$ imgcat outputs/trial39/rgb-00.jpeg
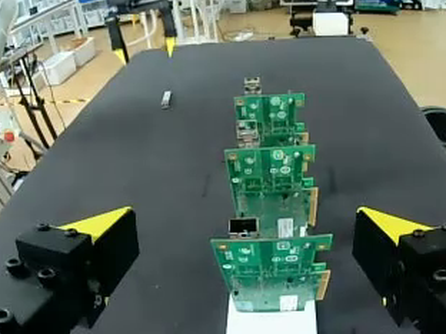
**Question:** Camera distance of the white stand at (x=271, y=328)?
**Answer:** about 9.5 inches

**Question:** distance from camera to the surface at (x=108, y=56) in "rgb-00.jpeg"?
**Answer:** about 128.2 inches

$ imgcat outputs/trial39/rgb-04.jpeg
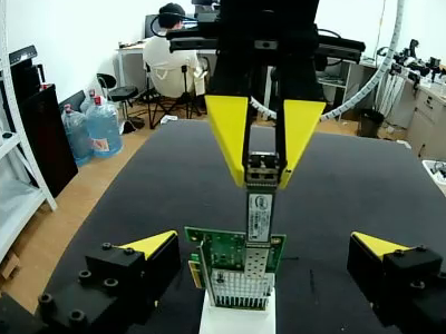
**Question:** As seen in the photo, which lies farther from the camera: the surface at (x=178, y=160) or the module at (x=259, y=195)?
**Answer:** the surface at (x=178, y=160)

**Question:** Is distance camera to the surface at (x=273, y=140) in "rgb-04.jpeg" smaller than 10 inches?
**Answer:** nope

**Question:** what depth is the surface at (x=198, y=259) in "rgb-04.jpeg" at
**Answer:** about 6.5 inches

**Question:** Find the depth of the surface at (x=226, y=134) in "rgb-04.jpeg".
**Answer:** about 4.7 inches

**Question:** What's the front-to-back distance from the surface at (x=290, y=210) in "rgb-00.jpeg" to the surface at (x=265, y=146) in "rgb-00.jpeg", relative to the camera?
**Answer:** about 1.9 inches

